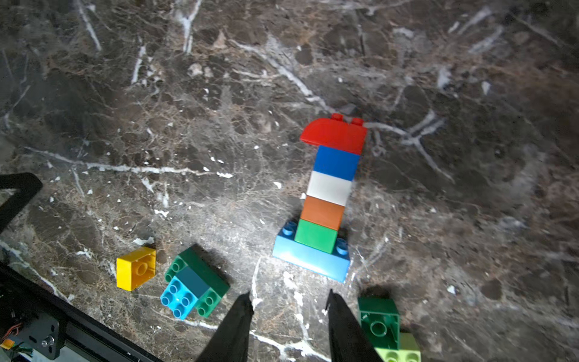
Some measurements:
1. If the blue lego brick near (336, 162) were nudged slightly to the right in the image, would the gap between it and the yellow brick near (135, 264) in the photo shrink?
No.
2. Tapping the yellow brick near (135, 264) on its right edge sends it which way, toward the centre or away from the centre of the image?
Away from the centre.
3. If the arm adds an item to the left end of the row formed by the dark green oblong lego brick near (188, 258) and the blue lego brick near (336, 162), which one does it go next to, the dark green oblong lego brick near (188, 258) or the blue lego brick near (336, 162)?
The dark green oblong lego brick.
